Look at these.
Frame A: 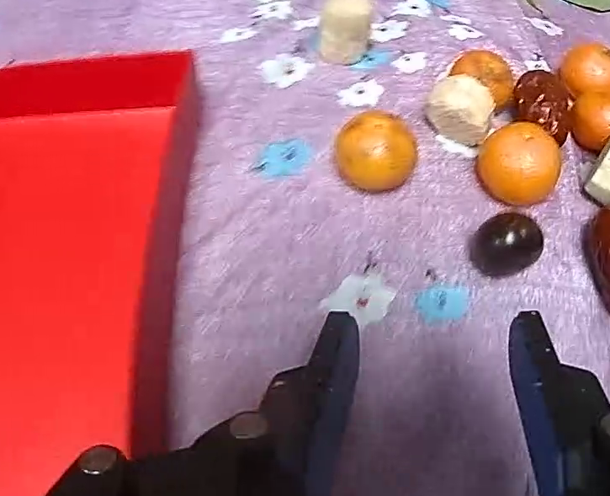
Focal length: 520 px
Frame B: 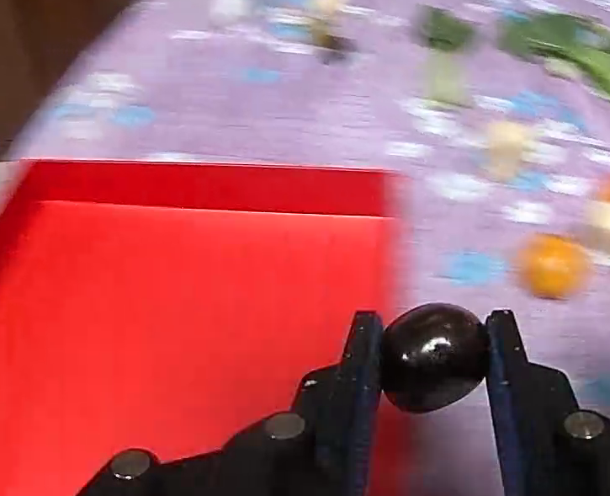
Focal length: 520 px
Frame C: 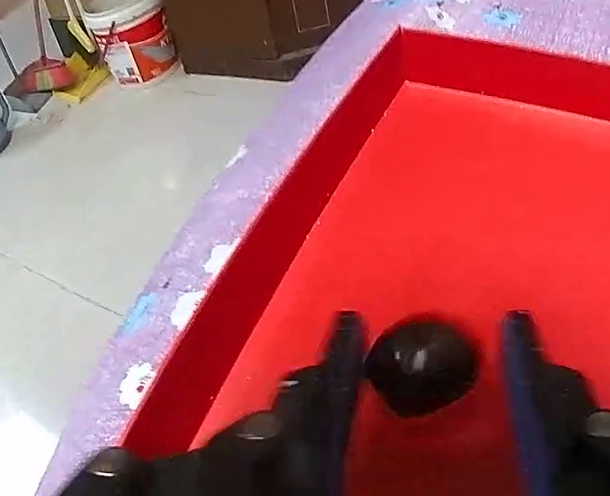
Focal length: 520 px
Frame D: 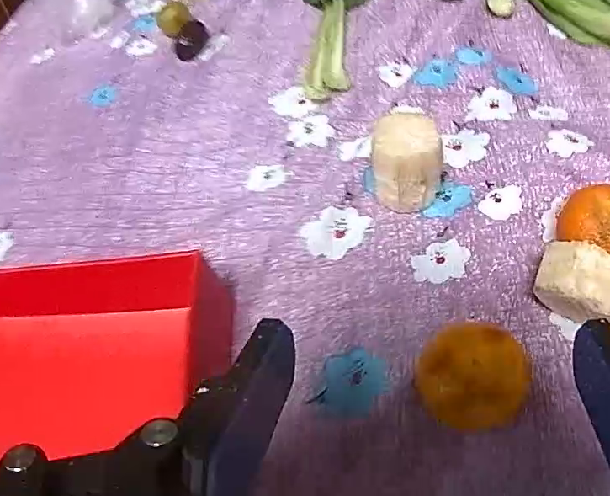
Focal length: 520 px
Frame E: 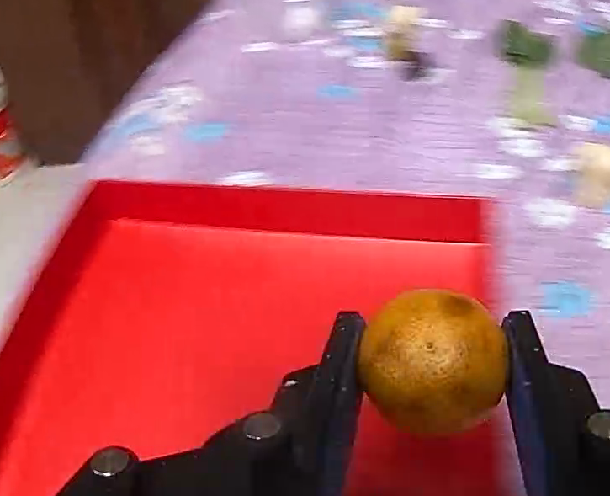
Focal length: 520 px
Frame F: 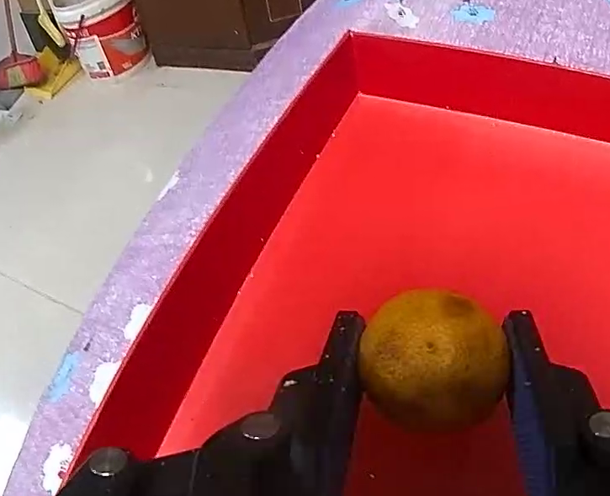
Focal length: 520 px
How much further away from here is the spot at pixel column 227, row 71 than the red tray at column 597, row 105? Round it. Around 140 cm, I think.
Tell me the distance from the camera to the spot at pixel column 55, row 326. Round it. Maybe 114 cm.
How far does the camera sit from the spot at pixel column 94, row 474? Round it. Approximately 8 cm.
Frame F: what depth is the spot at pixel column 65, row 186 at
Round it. The spot at pixel column 65, row 186 sits about 142 cm away.
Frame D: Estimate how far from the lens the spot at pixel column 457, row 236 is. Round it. It's about 19 cm away.
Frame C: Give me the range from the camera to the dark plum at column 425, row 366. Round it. Roughly 11 cm from the viewpoint.
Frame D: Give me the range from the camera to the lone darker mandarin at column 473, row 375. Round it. Its depth is about 13 cm.
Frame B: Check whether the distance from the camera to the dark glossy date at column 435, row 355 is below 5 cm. no
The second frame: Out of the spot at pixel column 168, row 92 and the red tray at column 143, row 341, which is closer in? Closer: the red tray at column 143, row 341
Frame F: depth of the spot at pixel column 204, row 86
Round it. That's 156 cm.
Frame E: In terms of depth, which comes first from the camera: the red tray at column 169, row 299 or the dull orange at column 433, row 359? I'd say the dull orange.
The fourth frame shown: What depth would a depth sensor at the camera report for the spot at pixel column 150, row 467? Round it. Roughly 8 cm from the viewpoint.
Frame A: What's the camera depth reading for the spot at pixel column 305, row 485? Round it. Looks like 8 cm.
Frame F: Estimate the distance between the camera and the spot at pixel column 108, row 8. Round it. Its depth is about 149 cm.
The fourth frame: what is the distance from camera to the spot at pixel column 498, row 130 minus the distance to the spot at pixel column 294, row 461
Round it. By about 5 cm.
